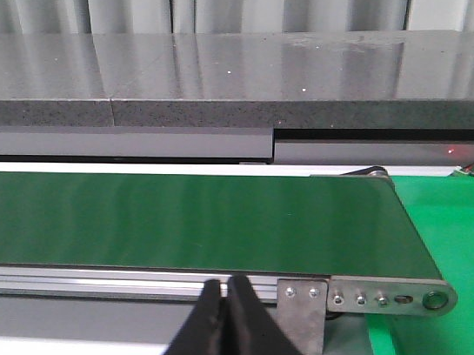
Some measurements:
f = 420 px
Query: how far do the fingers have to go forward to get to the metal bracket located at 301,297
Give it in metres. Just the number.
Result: 0.139
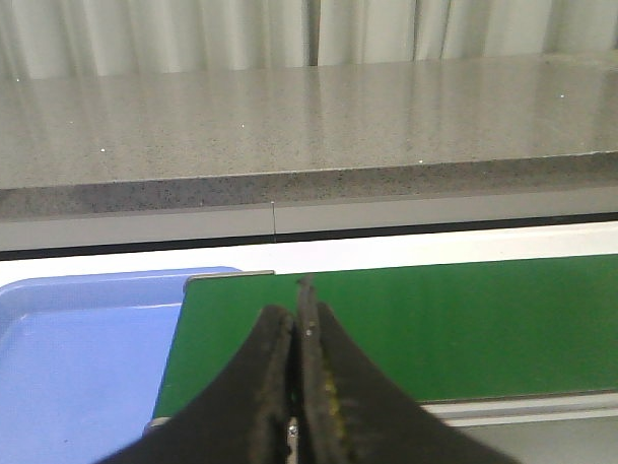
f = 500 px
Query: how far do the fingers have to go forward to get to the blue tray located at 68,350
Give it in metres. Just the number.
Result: 0.291
